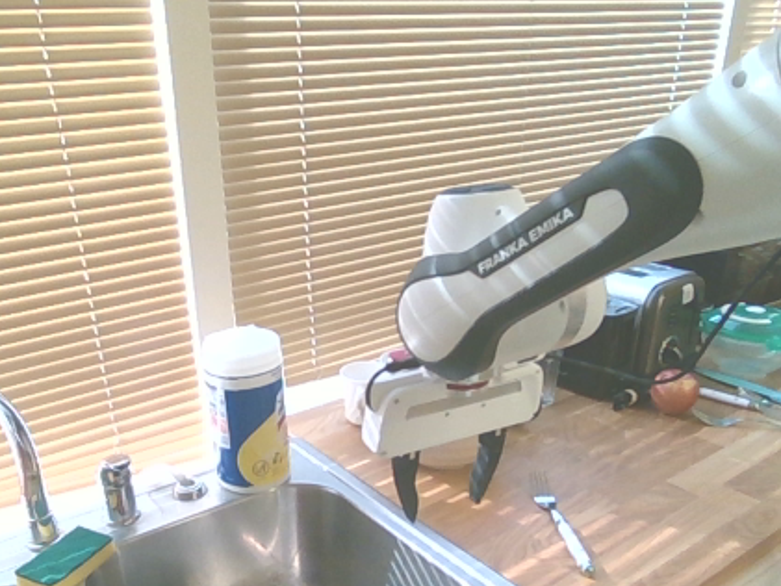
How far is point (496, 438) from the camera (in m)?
0.794
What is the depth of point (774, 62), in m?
0.394
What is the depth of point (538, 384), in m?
0.769
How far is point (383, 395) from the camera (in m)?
0.710
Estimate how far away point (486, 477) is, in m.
0.813
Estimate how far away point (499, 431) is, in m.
0.791
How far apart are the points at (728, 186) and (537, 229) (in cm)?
11.0
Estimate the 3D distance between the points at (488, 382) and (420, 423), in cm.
8.4
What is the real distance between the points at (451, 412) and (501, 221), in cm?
20.4
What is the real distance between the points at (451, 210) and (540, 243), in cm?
17.9
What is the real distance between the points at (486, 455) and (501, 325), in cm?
30.1
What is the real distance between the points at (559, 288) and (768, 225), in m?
0.118
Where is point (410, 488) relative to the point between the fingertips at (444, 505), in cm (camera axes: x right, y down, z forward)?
-4.5, -2.5, -4.6
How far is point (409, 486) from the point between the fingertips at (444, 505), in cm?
7.3
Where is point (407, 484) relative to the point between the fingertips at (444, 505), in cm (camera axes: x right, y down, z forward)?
-4.9, -2.9, -4.5
